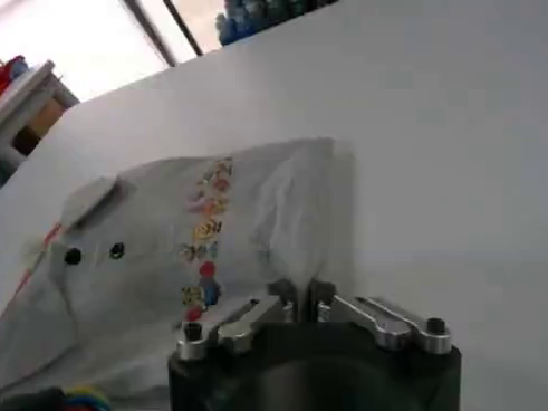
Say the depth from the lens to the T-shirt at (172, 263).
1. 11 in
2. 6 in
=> 1
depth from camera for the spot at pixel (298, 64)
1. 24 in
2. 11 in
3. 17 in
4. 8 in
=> 3
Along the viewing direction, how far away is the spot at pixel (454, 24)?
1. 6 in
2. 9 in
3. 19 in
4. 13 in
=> 4
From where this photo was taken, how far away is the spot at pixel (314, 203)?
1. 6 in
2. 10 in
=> 2
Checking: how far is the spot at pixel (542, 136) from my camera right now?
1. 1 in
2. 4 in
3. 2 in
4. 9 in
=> 4
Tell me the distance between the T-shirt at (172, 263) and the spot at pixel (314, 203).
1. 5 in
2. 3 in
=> 1
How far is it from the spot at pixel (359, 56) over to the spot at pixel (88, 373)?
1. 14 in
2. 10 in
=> 1
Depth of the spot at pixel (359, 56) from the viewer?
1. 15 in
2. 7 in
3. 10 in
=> 1
